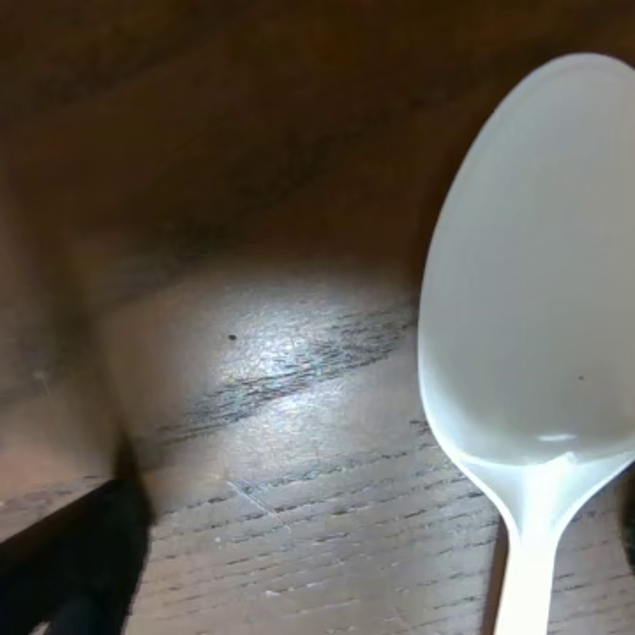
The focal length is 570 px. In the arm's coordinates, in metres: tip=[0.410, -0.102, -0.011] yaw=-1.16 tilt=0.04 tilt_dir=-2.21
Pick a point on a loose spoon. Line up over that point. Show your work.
Loose spoon: at (567, 300)
Spot straight below the gripper: (374, 515)
Offset right in the picture ≈ 0.026 m
Offset up in the picture ≈ 0.041 m
Picture right, in the arm's axes = (cos(yaw), sin(yaw)) = (cos(-1.16), sin(-1.16)) = (0.399, -0.917)
Picture up, in the arm's axes = (-sin(yaw), cos(yaw)) = (0.917, 0.399)
Move = offset right × picture right + offset up × picture up = 0.026 × (0.399, -0.917) + 0.041 × (0.917, 0.399) = (0.048, -0.007) m
Target = tip + move = (0.410, -0.102) + (0.048, -0.007) = (0.458, -0.109) m
Distance to move = √(0.048² + (-0.007)²) = 0.049 m
Lined up before the move (within 0.02 m)? 0.049 ≥ 0.02, so no
